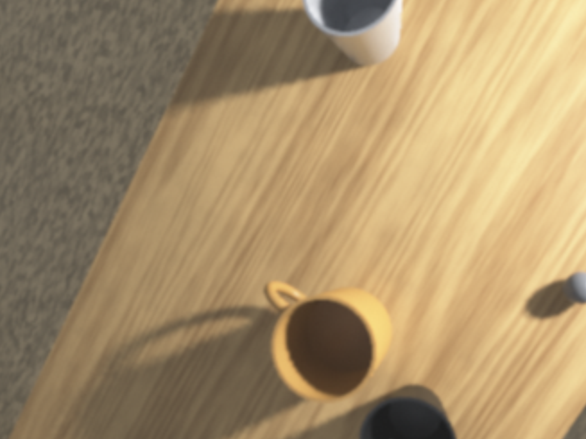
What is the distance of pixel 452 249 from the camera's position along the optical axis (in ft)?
1.55

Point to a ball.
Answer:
(581, 287)

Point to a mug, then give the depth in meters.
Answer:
(328, 341), 0.499 meters

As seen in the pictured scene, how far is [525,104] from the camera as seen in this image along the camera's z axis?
0.46 m

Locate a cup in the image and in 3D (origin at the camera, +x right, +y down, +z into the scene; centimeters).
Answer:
[404, 425], at (10.9, 20.2, 47.0)

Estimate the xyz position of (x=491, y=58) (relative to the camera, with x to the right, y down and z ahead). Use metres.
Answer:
(0.183, -0.145, 0.477)

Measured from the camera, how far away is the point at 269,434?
51.5 centimetres

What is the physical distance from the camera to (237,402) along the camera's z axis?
52.8 centimetres

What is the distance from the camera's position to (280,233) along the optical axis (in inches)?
20.74

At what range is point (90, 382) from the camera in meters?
0.58

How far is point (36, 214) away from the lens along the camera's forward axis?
1796 mm

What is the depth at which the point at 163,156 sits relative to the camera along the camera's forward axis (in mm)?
574
